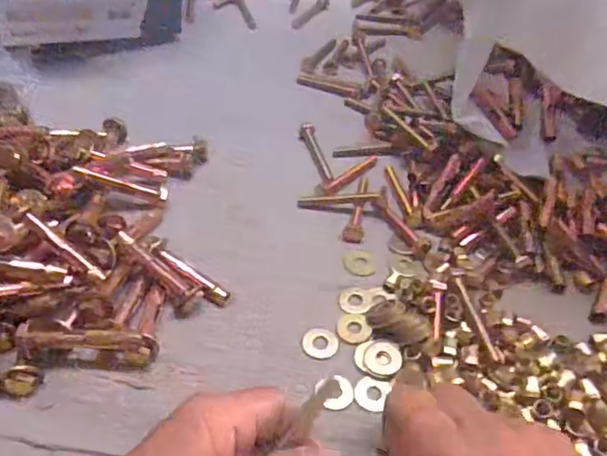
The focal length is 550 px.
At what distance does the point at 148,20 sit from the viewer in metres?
0.507

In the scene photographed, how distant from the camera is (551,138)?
417 millimetres

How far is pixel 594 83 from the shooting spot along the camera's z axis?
441mm

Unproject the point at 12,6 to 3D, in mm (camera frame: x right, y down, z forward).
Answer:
(-238, -181, 449)

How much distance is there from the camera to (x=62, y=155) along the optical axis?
364 mm

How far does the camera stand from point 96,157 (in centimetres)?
37.9

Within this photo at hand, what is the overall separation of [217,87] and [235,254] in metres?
0.202

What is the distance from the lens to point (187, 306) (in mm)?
319

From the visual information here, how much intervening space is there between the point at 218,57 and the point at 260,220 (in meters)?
0.204

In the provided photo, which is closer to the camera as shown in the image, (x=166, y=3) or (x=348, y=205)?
(x=348, y=205)

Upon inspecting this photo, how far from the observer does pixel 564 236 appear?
0.363 m

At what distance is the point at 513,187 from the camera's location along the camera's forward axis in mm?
376

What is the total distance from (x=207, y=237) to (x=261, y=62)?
22.3 cm

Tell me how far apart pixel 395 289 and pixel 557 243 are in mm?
114

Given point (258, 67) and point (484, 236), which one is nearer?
point (484, 236)

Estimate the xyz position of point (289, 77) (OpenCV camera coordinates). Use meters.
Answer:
(-0.014, -0.141, 0.519)

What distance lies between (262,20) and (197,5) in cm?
7.2

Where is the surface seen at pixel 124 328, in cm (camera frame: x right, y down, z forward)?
(-10.0, 5.7, 30.4)

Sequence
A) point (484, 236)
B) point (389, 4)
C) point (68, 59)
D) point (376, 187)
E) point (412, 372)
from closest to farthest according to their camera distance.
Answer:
point (412, 372)
point (484, 236)
point (376, 187)
point (68, 59)
point (389, 4)

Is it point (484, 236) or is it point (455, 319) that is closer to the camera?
point (455, 319)

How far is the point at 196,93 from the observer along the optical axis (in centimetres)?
50.3

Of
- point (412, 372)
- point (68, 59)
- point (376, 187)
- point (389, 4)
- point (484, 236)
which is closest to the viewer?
point (412, 372)

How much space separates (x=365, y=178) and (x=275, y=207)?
72 mm
